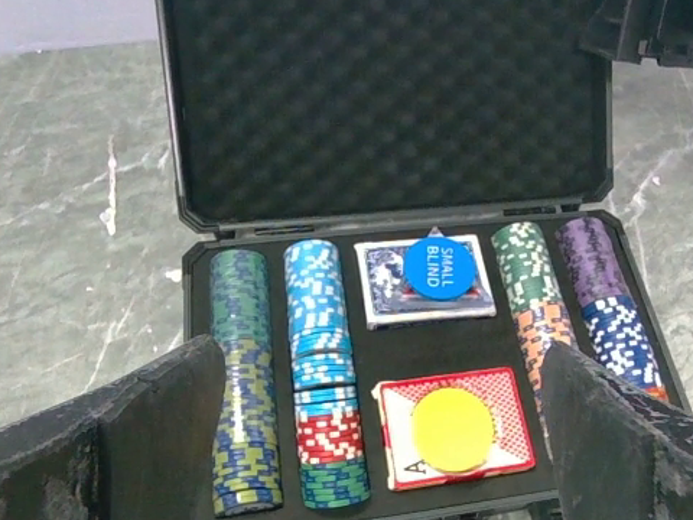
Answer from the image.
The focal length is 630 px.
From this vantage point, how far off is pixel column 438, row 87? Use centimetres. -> 47.8 centimetres
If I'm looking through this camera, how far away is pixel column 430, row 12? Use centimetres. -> 46.8 centimetres
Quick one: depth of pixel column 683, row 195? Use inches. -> 21.8 inches
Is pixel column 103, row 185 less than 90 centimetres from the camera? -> Yes
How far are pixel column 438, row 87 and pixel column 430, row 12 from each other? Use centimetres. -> 5.5 centimetres
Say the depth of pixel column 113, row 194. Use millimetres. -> 540 millimetres
